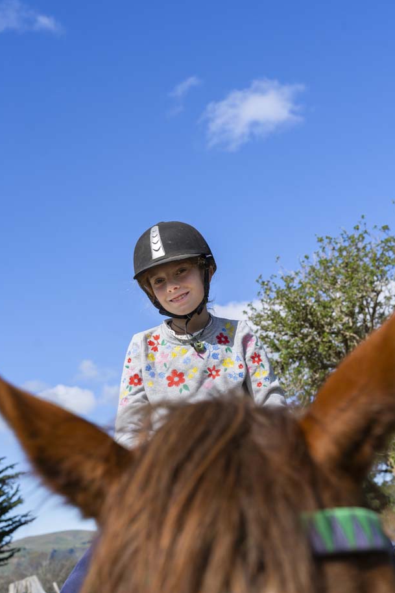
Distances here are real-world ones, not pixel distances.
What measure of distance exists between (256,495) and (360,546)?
0.21 metres

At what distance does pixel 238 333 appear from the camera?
321cm

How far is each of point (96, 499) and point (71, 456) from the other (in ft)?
0.34

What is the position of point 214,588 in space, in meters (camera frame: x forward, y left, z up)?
(1.02, -0.03, -0.44)

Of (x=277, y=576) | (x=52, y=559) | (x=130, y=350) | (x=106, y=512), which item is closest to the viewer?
(x=277, y=576)

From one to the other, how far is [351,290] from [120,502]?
21.4 metres

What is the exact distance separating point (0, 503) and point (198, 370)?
34.1 metres

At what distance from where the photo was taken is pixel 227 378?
3.02 metres

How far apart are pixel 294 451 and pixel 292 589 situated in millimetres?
242

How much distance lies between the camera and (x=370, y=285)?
21982 millimetres

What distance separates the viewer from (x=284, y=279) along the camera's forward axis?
2325cm

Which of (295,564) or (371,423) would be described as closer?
(295,564)

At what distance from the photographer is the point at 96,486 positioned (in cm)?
128

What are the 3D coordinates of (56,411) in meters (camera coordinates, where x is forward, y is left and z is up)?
(1.30, 0.27, -0.22)

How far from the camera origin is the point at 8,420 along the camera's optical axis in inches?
50.2

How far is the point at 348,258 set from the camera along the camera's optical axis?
2261 centimetres

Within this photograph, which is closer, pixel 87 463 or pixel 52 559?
pixel 87 463

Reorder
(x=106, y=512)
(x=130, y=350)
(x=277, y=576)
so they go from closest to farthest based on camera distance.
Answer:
(x=277, y=576) → (x=106, y=512) → (x=130, y=350)

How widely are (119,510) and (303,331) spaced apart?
845 inches

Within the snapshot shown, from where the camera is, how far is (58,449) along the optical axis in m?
1.26

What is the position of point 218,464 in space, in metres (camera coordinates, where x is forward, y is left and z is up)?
(1.15, -0.04, -0.29)

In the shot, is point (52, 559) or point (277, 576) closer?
point (277, 576)

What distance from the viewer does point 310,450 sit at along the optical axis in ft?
4.06
